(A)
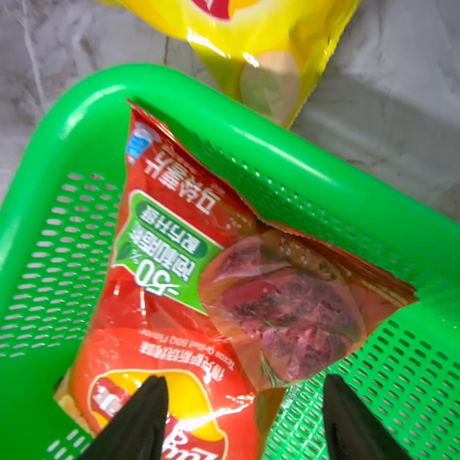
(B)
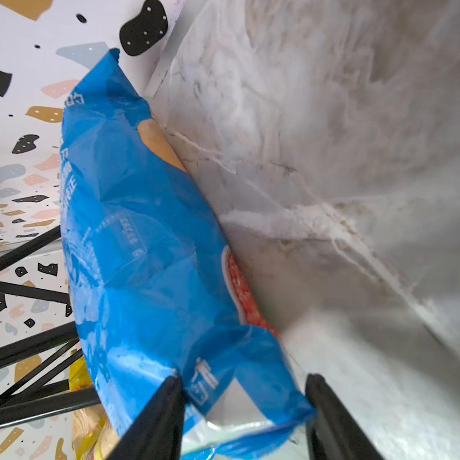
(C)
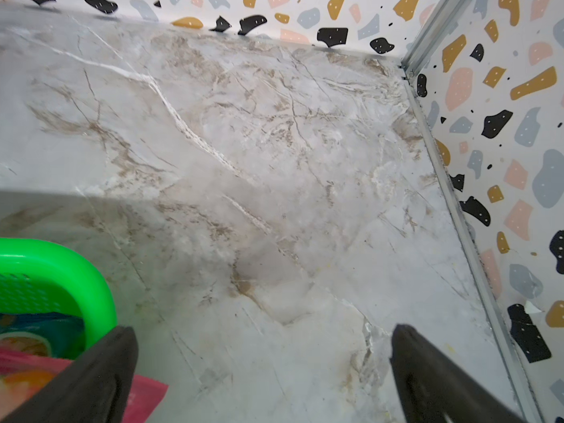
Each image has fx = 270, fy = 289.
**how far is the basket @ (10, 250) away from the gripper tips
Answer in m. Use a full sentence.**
Right now, the basket @ (10, 250) is 0.178 m from the gripper tips.

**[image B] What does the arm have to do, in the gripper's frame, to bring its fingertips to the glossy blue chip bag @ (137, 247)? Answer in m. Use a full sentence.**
To land the fingertips on the glossy blue chip bag @ (137, 247), translate the gripper 0.046 m to the left, 0.033 m up and 0.036 m forward.

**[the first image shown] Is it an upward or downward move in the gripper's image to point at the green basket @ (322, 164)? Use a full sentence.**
In the camera picture, the jaws need to travel toward the green basket @ (322, 164) by going up.

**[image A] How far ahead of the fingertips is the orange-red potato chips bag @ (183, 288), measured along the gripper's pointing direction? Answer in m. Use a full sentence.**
Moving straight along its axis, the tool tip reaches the level of the orange-red potato chips bag @ (183, 288) after 0.043 m.

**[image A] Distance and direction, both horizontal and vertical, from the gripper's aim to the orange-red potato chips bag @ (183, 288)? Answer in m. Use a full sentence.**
Pointing the fingers straight at the orange-red potato chips bag @ (183, 288) calls for a shift of 0.031 m to the left and 0.009 m up.

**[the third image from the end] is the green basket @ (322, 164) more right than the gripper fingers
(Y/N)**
Y

